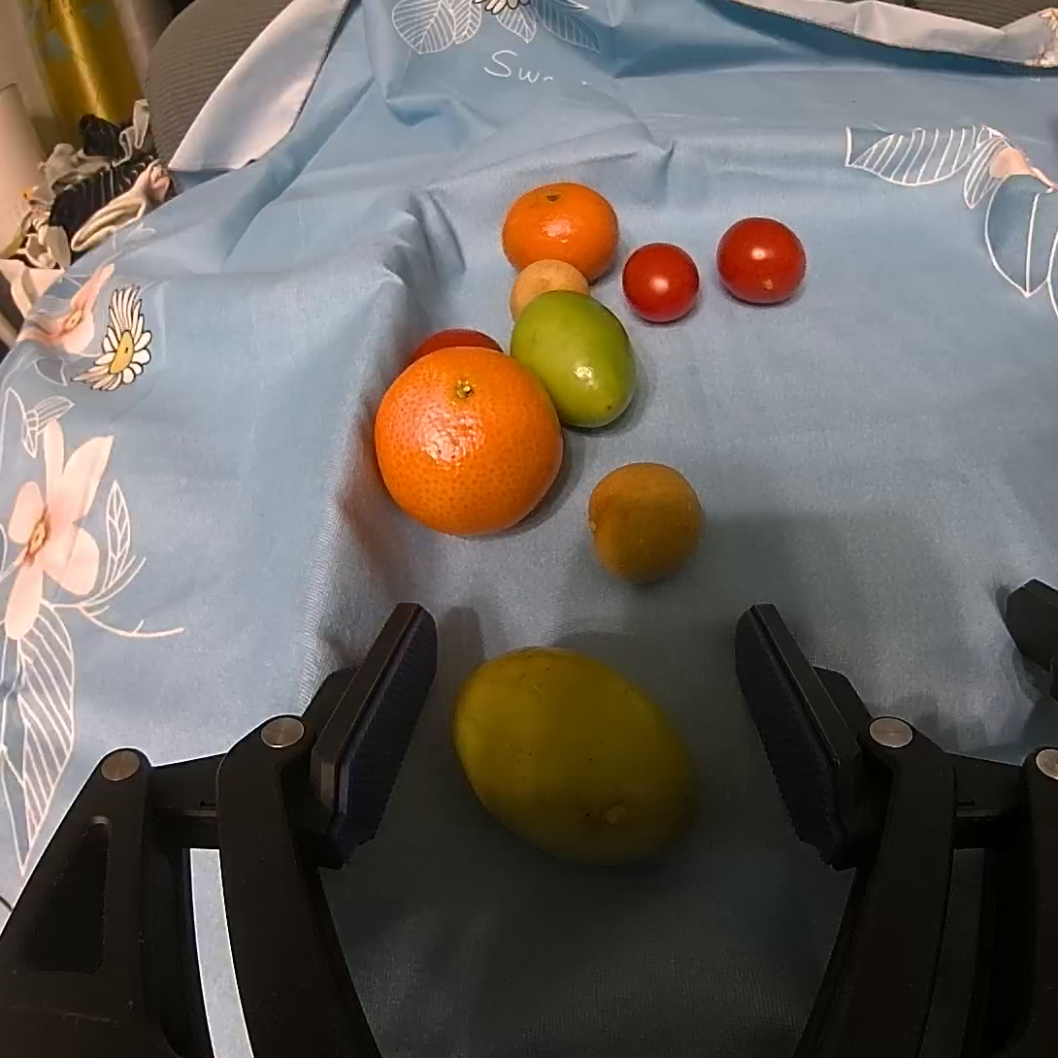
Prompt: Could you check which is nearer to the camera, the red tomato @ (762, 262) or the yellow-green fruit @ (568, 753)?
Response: The yellow-green fruit

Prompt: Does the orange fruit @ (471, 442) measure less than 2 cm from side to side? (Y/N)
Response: N

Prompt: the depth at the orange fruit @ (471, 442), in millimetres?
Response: 124 mm

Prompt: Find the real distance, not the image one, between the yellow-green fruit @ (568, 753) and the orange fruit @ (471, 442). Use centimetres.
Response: 6.7 cm

